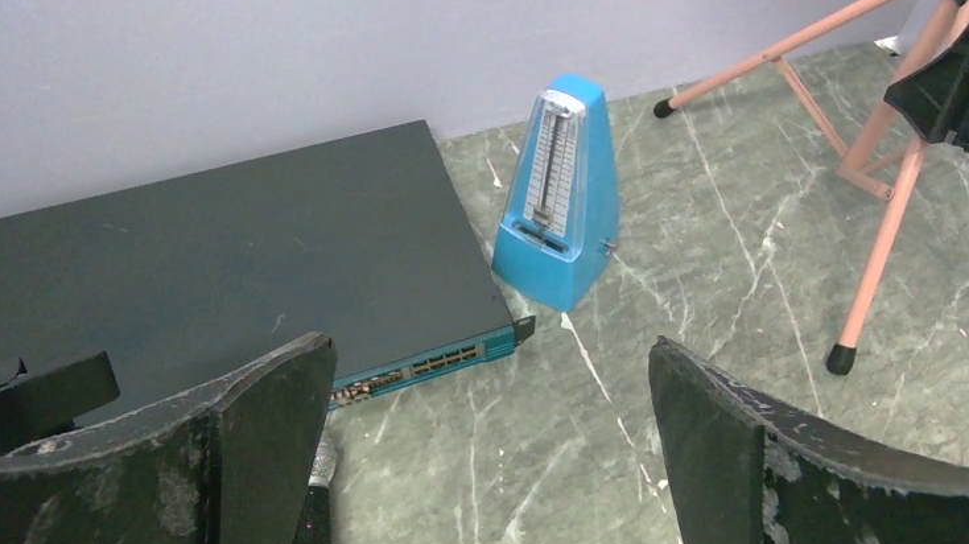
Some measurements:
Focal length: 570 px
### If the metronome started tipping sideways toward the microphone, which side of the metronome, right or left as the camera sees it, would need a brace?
left

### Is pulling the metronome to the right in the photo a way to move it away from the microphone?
yes

